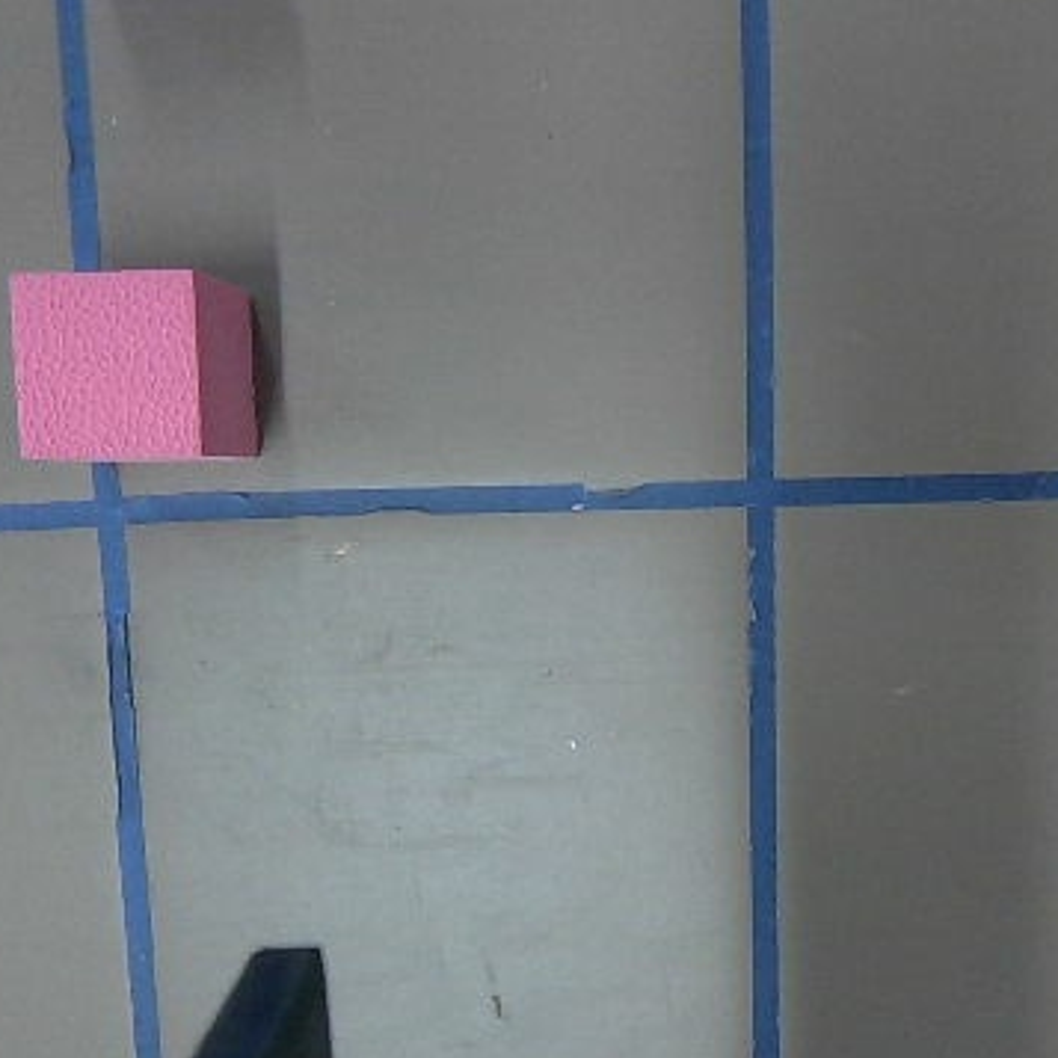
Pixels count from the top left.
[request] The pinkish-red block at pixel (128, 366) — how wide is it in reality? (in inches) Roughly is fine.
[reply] 3 in wide.
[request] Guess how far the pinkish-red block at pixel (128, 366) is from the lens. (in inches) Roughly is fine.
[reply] Estimated at 17 in.
